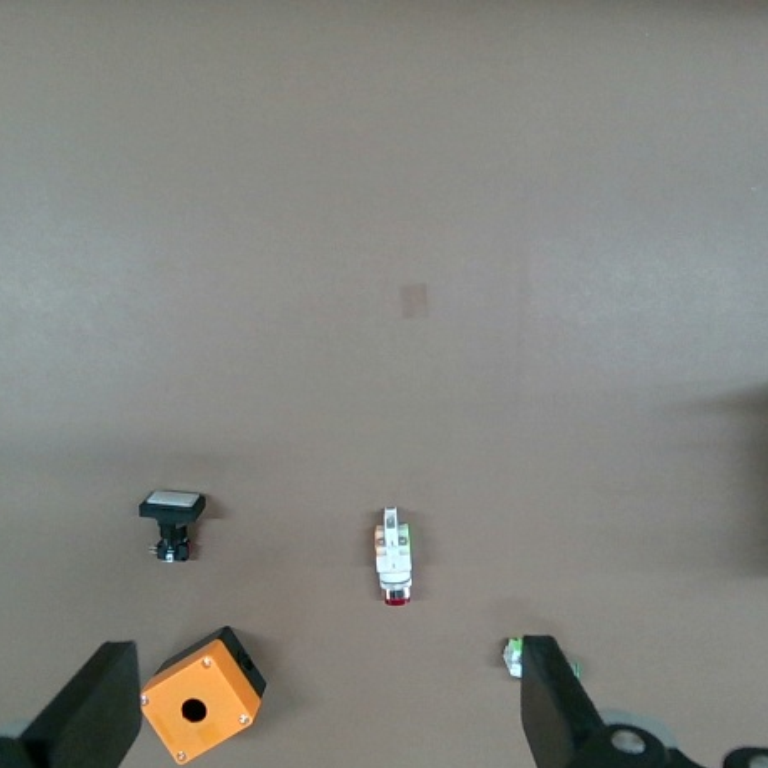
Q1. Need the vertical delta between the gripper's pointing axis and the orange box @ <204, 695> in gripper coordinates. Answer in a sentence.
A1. It's 21.0 cm down.

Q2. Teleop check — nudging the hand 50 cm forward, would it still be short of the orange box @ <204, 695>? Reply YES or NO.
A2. NO.

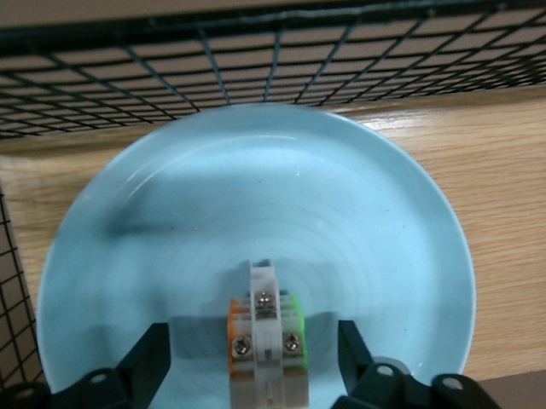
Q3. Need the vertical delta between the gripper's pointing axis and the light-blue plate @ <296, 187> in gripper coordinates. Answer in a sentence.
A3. It's 7.3 cm up.

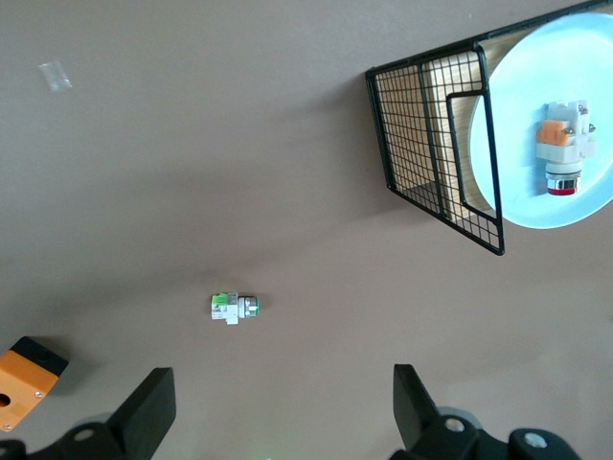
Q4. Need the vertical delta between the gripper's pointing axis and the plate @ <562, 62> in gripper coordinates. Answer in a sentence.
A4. It's 19.8 cm up.

